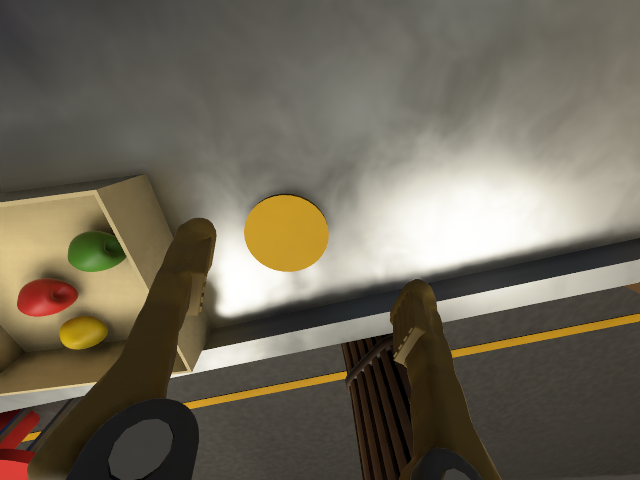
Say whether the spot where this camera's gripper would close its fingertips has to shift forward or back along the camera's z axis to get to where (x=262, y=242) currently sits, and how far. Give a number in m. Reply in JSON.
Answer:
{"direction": "forward", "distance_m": 0.101}

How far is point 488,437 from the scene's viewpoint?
2.050 m

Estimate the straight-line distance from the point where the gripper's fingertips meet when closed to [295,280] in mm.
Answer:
133

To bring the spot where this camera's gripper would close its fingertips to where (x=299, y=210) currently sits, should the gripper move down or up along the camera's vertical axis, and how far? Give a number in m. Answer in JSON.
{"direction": "up", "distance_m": 0.044}

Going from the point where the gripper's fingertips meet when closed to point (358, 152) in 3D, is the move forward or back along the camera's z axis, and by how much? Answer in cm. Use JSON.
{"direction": "forward", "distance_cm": 7.5}

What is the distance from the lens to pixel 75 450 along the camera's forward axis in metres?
0.042

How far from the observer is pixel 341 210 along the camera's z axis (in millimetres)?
232

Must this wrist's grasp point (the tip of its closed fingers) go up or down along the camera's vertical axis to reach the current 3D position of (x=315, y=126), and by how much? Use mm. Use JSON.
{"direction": "up", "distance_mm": 109}

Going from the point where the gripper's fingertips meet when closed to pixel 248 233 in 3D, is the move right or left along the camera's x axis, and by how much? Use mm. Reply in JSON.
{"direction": "left", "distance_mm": 62}

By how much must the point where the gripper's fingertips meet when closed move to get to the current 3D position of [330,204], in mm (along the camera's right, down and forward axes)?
(15, -50, 94)

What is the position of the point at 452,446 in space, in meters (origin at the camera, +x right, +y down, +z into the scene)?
(0.034, 0.053, 0.063)

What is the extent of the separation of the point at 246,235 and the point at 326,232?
75 millimetres

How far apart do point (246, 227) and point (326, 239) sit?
0.249 feet

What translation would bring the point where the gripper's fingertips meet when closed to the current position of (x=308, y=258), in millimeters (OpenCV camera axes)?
(-6, 1, 111)

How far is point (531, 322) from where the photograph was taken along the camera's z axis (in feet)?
4.902

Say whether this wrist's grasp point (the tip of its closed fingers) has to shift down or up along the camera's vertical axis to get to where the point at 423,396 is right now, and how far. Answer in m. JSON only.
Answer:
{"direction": "down", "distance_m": 0.035}

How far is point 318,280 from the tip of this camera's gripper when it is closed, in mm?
133

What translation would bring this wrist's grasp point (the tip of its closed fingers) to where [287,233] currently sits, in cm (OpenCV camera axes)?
(-2.6, -2.3, 9.8)

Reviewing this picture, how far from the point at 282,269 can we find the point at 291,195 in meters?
0.077

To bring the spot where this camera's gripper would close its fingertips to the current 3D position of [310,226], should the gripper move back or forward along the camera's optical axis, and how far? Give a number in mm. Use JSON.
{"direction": "forward", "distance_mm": 96}
